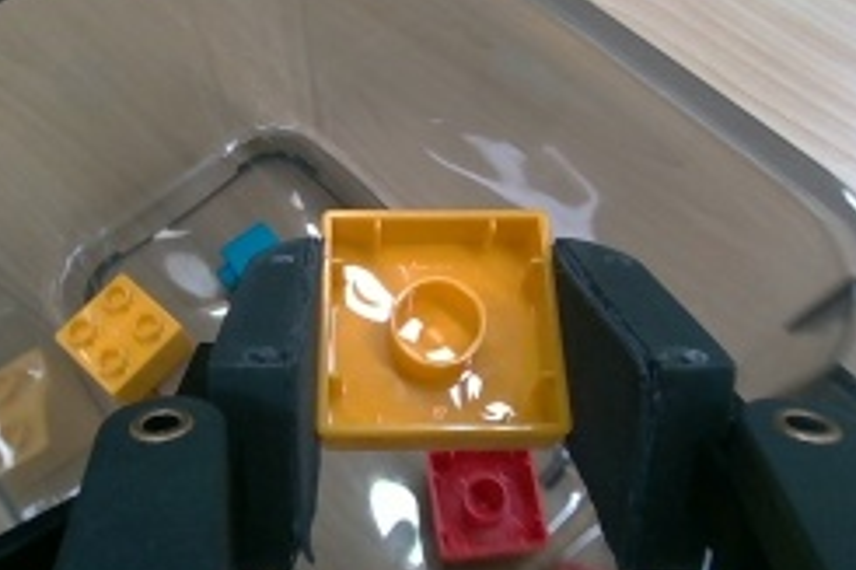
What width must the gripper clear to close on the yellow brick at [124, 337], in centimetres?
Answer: 4 centimetres
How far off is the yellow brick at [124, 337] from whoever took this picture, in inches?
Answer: 10 inches
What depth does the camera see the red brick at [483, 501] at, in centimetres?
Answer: 23 centimetres
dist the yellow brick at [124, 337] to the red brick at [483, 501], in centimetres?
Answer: 13 centimetres
